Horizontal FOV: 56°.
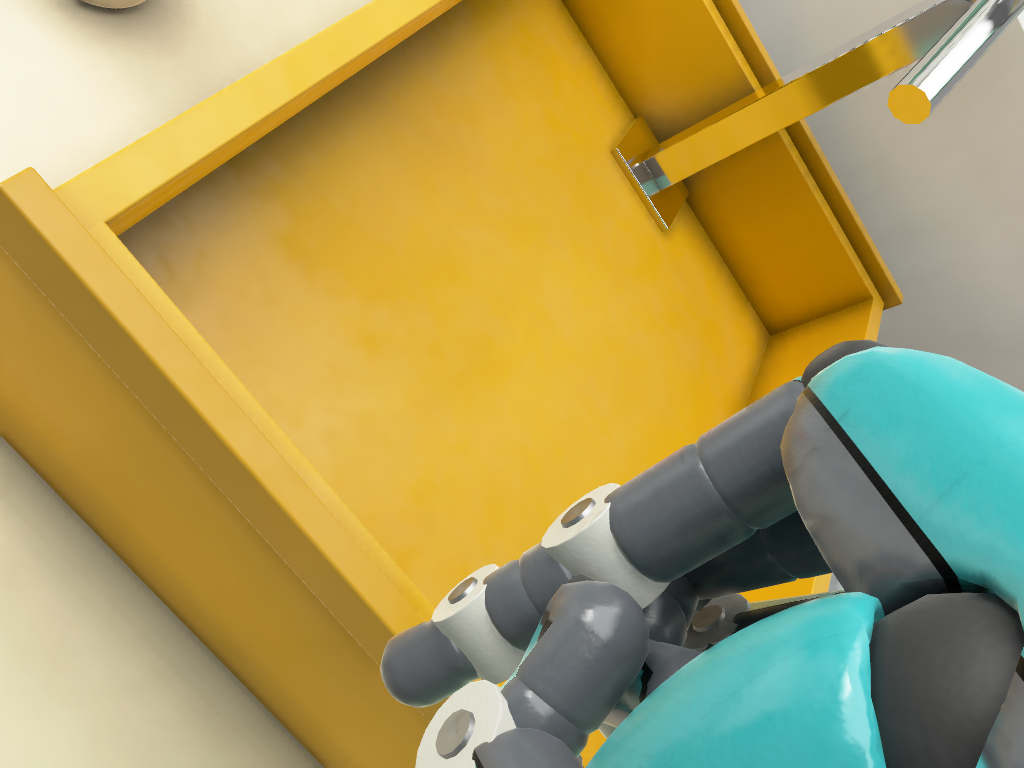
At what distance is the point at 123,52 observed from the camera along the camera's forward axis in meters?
0.699

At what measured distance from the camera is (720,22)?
3.727 ft

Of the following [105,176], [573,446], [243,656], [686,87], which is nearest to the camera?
[105,176]

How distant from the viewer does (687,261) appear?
4.013 feet

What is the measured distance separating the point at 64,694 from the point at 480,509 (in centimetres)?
35.3

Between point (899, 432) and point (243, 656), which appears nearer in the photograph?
point (899, 432)

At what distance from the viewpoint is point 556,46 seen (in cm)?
113.8

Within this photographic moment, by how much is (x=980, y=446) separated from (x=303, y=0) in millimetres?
894

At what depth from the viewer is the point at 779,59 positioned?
4.087 feet

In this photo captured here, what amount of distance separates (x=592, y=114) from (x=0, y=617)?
0.857 metres

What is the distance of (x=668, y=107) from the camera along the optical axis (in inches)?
47.58

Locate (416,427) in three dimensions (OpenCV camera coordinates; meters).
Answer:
(-0.077, 0.035, 0.777)

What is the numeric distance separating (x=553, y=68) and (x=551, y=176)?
159 millimetres

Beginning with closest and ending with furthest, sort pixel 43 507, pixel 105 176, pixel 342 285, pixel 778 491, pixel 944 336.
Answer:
1. pixel 778 491
2. pixel 105 176
3. pixel 43 507
4. pixel 342 285
5. pixel 944 336

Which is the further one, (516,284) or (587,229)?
(587,229)

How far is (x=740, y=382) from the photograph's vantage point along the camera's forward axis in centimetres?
123.2

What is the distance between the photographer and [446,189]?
2.950 ft

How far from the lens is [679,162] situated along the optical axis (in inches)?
46.17

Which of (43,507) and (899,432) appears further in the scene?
(43,507)

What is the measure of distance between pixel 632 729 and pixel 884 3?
1.276 meters

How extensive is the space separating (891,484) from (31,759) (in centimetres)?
56.4

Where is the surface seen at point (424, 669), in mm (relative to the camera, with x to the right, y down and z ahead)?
(-10, 31, 107)

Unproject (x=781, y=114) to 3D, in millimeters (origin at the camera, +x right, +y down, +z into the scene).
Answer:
(304, -304, 1092)
